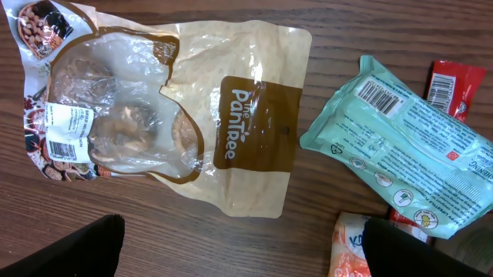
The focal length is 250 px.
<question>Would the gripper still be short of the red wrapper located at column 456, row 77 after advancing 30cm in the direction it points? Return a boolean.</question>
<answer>False</answer>
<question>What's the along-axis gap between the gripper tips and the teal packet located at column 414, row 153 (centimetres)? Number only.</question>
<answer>7.6</answer>
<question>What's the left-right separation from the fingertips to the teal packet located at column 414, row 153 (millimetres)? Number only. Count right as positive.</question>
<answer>114</answer>
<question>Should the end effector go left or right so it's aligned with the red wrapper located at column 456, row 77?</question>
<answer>right</answer>
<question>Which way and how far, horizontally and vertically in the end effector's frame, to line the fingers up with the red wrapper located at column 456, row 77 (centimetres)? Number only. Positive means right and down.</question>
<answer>(15.2, -3.7)</answer>
